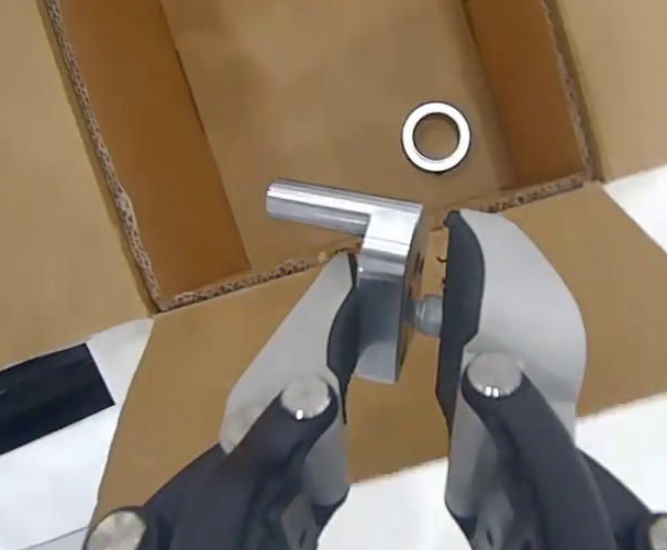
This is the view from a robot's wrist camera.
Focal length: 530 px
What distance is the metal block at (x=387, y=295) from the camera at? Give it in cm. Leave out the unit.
10.7
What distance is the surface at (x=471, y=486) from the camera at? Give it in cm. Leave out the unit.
8.5
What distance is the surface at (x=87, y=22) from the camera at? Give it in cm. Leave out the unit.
29.8
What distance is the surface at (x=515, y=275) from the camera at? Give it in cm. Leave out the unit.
9.4
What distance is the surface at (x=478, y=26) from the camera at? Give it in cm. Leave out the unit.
35.9
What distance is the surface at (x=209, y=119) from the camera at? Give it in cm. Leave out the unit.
41.4
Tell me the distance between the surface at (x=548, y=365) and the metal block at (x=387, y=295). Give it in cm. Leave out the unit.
3.6
